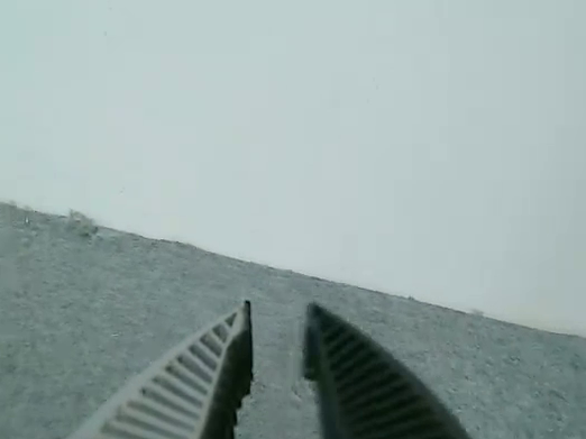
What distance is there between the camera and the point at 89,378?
1.008 ft

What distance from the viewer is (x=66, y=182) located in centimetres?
47.7

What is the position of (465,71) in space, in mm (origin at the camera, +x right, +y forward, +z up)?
(133, 392, 114)

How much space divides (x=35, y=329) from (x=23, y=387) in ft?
0.158

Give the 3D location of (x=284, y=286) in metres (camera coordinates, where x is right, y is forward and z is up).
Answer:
(-0.007, 0.423, -0.057)

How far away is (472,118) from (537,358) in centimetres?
20.3

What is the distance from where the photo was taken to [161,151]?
0.450 meters

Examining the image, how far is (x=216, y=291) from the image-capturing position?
0.399m

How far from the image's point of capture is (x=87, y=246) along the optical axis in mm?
415

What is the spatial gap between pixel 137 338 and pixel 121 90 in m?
0.216

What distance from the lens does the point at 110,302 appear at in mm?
366

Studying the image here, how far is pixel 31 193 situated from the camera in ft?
1.600

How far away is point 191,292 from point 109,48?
21.7cm

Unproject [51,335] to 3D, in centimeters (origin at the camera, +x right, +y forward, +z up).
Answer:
(-15.7, 33.1, -7.5)

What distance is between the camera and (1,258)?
1.260 feet

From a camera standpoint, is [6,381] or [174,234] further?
[174,234]

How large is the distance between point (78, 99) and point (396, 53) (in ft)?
0.902

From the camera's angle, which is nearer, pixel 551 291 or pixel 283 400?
pixel 283 400

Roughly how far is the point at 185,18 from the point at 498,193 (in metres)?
0.294

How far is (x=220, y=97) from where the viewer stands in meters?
0.424

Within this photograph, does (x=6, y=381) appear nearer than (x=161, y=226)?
Yes
